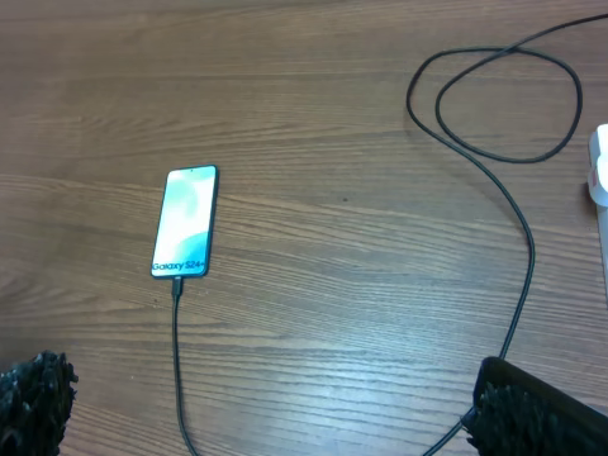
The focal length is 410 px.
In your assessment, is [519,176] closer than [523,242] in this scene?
No

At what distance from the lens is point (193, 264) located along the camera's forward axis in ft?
1.630

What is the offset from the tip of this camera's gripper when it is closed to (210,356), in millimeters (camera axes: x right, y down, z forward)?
(-98, 109, 358)

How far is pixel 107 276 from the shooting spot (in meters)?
0.523

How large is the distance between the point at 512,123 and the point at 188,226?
420mm

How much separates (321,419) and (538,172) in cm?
35.9

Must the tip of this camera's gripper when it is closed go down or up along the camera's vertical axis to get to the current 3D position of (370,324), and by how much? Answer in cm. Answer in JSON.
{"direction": "down", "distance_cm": 6.7}

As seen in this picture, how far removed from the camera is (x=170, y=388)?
1.462ft

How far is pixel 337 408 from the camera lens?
0.408 m

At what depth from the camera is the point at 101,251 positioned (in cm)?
54.1

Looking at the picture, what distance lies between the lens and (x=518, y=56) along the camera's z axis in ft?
1.812

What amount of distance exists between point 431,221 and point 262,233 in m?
0.198

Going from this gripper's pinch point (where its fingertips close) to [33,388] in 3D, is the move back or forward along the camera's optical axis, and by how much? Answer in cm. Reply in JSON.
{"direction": "back", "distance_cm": 1.8}

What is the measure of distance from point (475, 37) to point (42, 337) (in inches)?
27.76

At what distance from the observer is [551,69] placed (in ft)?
1.751

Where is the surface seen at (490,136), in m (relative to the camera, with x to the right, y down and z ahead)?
(0.224, -0.111, 0.508)

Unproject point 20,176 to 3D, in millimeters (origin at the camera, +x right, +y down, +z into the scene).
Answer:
(-460, -83, 633)

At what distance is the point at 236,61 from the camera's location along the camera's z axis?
65.1 cm

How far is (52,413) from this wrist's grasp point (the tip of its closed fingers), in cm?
4.9

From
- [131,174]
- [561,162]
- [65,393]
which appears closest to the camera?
[65,393]

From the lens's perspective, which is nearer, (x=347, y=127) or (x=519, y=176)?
(x=519, y=176)

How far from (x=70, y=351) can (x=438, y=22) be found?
26.47 inches

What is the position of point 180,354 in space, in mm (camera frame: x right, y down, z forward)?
(-141, 144, 460)

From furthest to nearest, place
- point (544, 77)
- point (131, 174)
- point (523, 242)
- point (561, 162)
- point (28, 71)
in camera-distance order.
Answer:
1. point (28, 71)
2. point (131, 174)
3. point (544, 77)
4. point (561, 162)
5. point (523, 242)

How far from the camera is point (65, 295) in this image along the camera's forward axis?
1.714 ft

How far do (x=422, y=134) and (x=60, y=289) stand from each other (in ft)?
1.692

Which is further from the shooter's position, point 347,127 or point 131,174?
point 131,174
